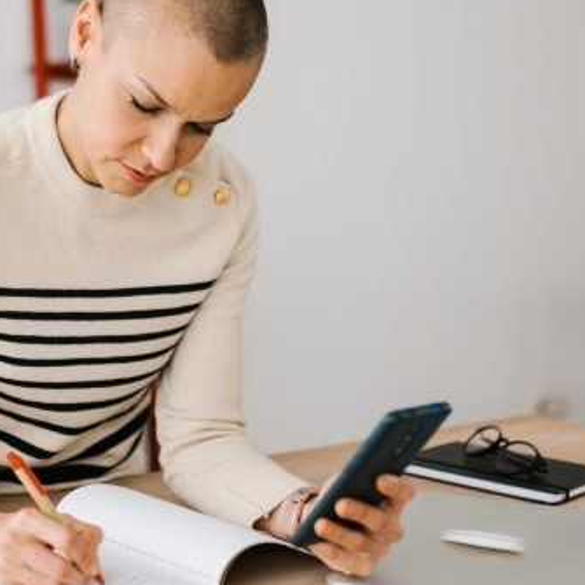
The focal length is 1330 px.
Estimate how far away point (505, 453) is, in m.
1.735
